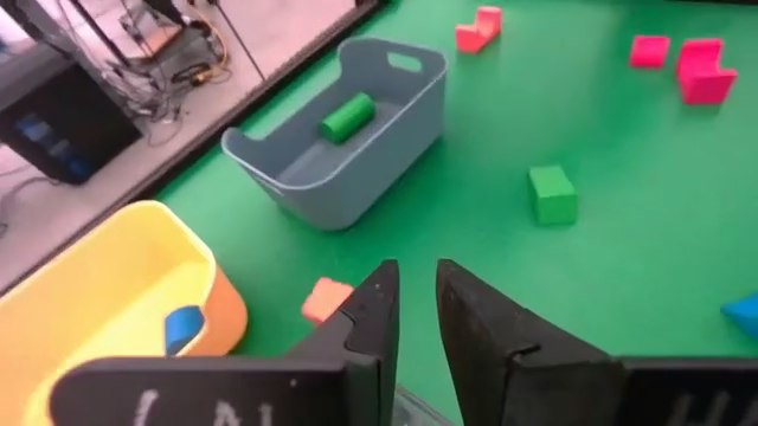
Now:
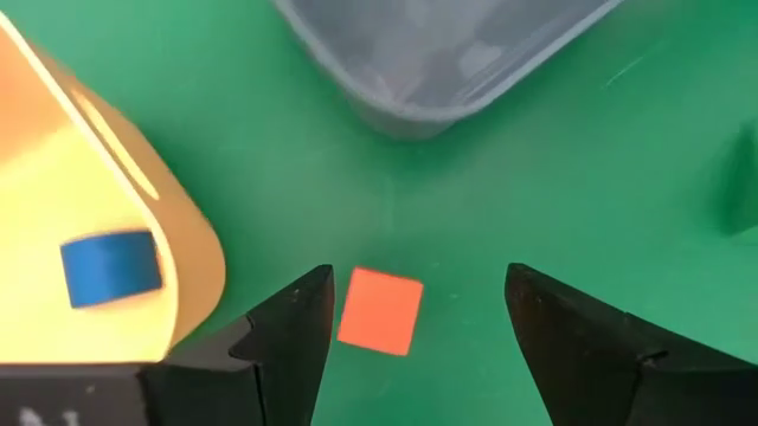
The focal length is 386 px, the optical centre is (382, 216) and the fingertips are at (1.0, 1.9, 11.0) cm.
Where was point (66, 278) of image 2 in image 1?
[165, 332]
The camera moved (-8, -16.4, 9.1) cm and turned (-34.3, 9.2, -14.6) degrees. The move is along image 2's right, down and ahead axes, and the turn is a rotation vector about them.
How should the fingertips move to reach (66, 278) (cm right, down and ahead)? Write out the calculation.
Match in image 1: (165, 332)
Lens distortion: small
With the camera's turn undone = (165, 332) rotated by (34.3, -9.2, 14.6) degrees = (65, 15)
Parallax in y = 15 - 278 = -263 px
Pixels from centre = 15 - 216 = -201 px
Depth = (focal length * move down - pixels from centre * move ahead) / parallax = (386 * (-16.4) - (-201) * 9.1) / (-263) = (-6330.4 - (-1829.1)) / (-263) = -4501.3 / (-263) = 17.1 cm
Right of the camera ≈ -14.2 cm
Down from the camera ≈ 2.8 cm
Offset = (right, down, depth) - fingertips = (-14.2, 2.8, 17.1) - (1.0, 1.9, 11.0) = (-15.2, 0.9, 6.1) cm
Is that point where the fingertips would close? no
